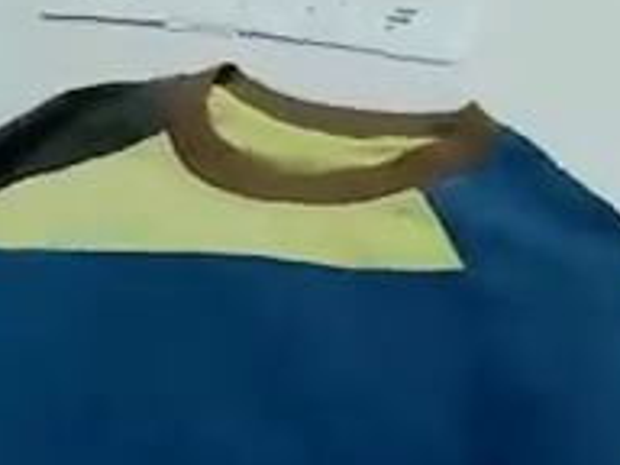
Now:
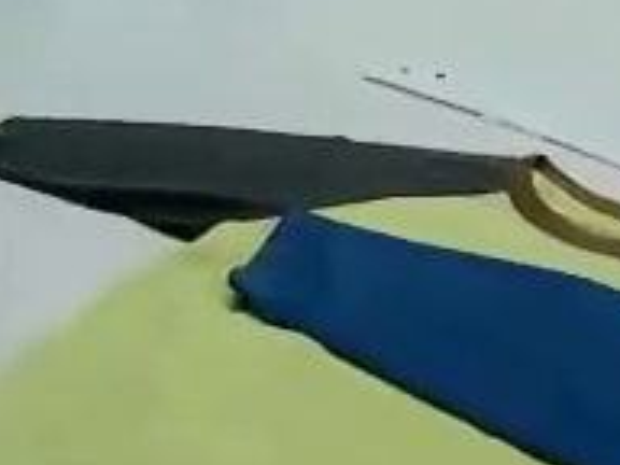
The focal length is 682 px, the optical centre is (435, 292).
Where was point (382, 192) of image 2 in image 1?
[9, 178]
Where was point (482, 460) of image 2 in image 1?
out of view
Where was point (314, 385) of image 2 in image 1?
out of view
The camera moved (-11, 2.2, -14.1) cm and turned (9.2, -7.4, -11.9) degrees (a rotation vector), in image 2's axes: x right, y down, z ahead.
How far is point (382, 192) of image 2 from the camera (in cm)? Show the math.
In image 1: (9, 178)
Lens distortion: too large to triangulate
Depth by eye ≈ 42.9 cm
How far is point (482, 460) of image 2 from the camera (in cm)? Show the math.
In image 1: out of view, so can't triangulate
Depth by eye ≈ 27.9 cm
